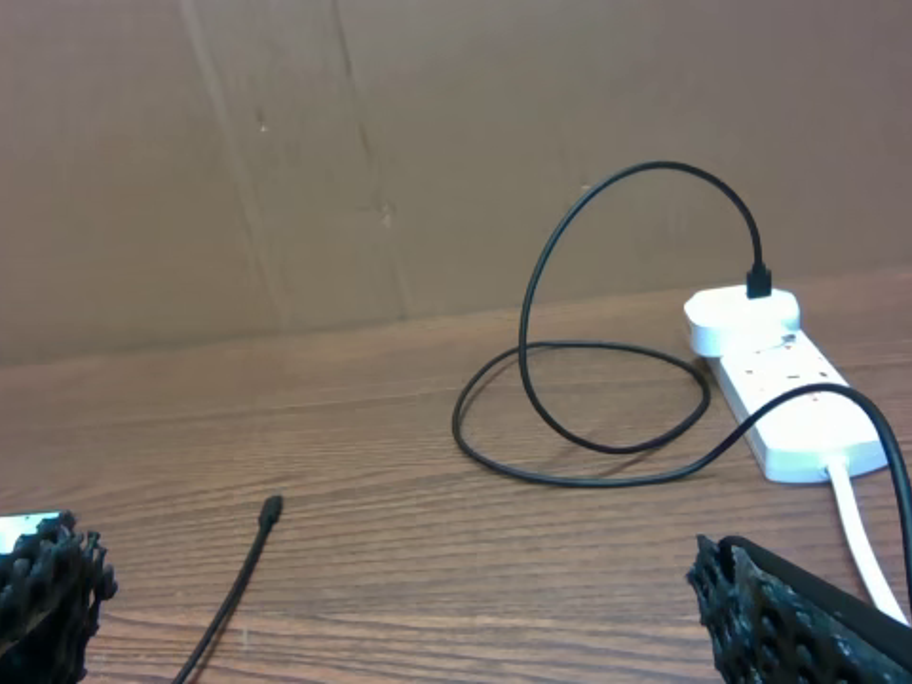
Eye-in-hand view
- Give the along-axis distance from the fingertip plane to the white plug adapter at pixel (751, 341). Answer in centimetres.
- 30.1 centimetres from the fingertips.
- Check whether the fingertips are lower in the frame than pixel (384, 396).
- Yes.
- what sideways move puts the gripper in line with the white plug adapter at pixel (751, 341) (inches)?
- Looks like 8.8 inches right.
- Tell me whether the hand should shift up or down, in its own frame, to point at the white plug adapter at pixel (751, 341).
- Go down.
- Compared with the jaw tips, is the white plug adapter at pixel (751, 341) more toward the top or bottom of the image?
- The white plug adapter at pixel (751, 341) is nearer the top of the image than the jaw tips.
